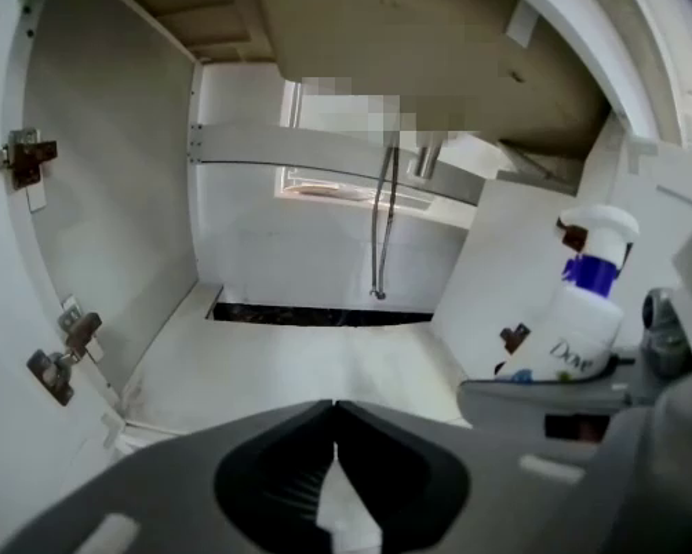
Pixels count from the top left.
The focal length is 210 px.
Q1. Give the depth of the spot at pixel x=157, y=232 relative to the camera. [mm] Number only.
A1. 281

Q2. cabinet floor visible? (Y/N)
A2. Y

